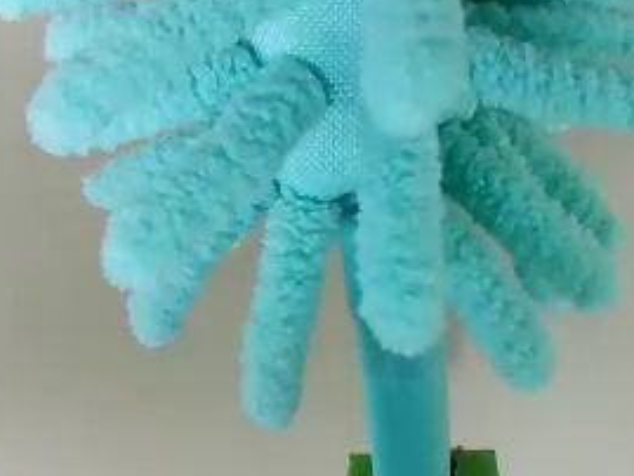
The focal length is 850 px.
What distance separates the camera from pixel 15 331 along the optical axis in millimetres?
235

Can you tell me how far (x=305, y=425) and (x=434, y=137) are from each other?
15.9 centimetres

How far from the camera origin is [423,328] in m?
0.087

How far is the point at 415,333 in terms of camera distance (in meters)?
0.087

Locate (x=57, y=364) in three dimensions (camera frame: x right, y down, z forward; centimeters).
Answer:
(-7.5, 3.5, 23.8)

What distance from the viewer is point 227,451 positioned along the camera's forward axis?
0.242 m

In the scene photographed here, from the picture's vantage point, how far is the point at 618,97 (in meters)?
0.094

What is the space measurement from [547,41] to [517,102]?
10 millimetres

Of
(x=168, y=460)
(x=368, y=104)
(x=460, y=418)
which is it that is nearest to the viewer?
(x=368, y=104)

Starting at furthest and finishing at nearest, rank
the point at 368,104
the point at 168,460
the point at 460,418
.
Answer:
1. the point at 168,460
2. the point at 460,418
3. the point at 368,104

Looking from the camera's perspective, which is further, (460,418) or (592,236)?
(460,418)

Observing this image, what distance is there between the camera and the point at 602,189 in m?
0.192

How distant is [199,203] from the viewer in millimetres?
90

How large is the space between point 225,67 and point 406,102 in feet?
0.068

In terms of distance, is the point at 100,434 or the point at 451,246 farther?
the point at 100,434

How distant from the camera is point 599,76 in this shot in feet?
0.308

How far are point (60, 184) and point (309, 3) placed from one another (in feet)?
0.468

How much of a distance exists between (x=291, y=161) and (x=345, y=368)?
0.139m

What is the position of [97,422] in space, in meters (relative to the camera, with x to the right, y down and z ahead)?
(-0.066, 0.054, 0.245)

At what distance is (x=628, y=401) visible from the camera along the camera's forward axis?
215 mm

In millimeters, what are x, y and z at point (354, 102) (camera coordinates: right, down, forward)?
(4, -14, 88)
